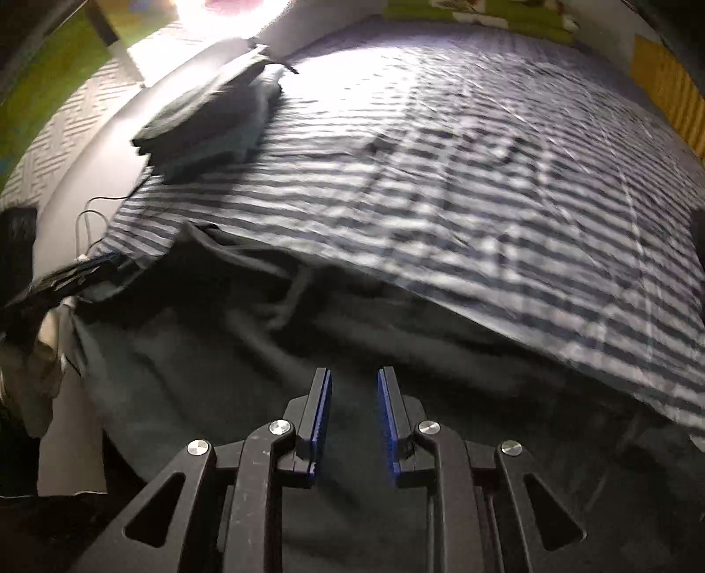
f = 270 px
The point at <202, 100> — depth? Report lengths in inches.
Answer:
12 in
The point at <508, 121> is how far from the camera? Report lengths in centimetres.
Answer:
26 cm
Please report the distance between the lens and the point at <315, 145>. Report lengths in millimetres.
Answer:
330 mm
